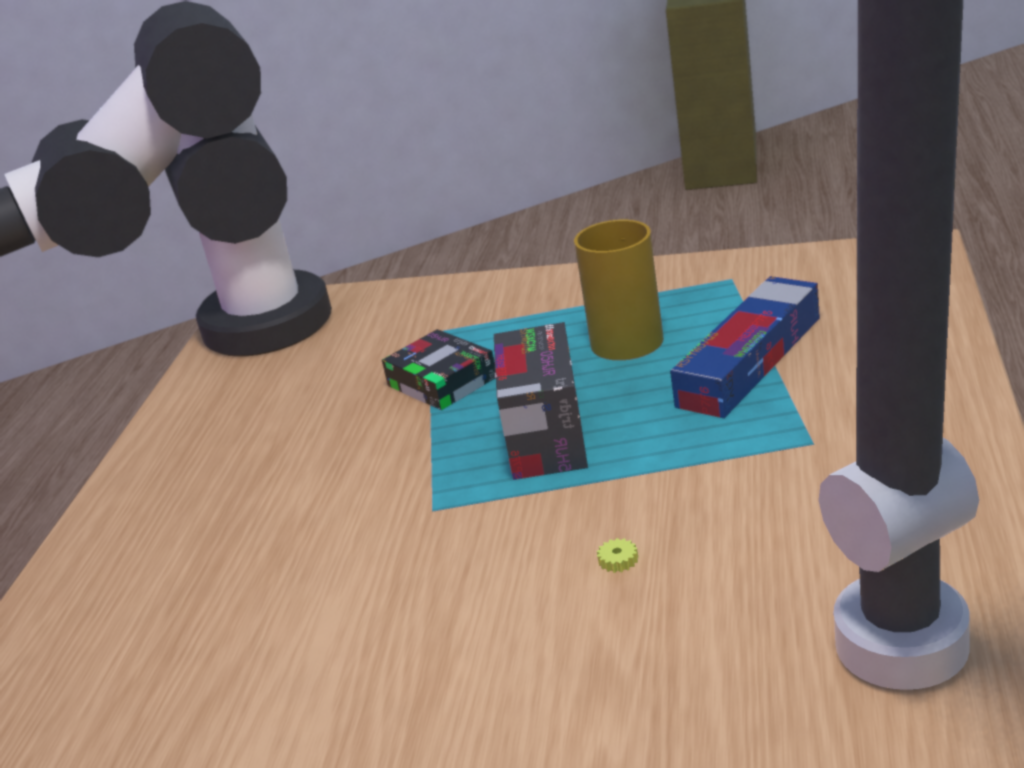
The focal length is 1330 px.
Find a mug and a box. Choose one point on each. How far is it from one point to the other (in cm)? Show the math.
Mug: pixel (619, 289), depth: about 122.1 cm
Box: pixel (538, 401), depth: about 107.7 cm
Gap across the image: about 12.7 cm
Depth gap = 122.1 - 107.7 = 14.4 cm
Distance = sqrt(gap across the image^2 + depth gap^2) = sqrt(12.7^2 + 14.4^2) = 19.2 cm
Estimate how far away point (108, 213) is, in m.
1.313
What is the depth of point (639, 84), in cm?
384.7
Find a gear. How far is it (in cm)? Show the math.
Position in the image: (617, 555)
Opposite edges: (597, 555), (637, 555)
Size in the image = 637 - 597 = 40 px
Actual size: about 3.0 cm
Distance from the camera = focal length * actual size / size in the image = 1330 * 3.0 / 40 = 99.8 cm
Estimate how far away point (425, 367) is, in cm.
124.6
